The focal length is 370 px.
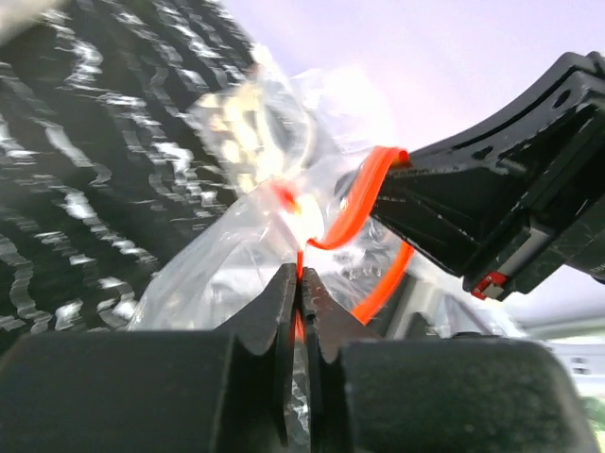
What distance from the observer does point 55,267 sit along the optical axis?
0.322 metres

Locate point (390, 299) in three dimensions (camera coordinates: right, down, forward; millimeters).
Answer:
(133, 107, 565)

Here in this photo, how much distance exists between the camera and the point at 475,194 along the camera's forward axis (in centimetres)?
16.7

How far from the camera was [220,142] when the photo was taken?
42.4cm

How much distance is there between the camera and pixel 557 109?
0.443 feet

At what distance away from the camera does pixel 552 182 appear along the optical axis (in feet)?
0.469

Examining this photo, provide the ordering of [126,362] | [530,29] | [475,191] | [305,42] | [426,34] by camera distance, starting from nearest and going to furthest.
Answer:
[126,362], [475,191], [530,29], [426,34], [305,42]

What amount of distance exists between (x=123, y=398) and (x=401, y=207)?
0.173 m

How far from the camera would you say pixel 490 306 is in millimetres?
717

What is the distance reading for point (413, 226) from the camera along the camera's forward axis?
193 mm

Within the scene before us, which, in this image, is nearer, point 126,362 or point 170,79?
point 126,362

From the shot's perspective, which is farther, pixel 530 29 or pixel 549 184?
pixel 530 29

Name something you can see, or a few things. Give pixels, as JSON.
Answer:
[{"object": "zipper", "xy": [364, 189]}]

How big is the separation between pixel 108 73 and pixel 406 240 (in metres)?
0.404

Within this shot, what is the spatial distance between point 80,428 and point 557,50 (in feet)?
1.943

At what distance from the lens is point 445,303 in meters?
0.630

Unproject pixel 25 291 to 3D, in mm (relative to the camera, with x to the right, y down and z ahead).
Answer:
(-233, 51, 304)

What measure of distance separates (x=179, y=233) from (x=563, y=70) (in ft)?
1.172
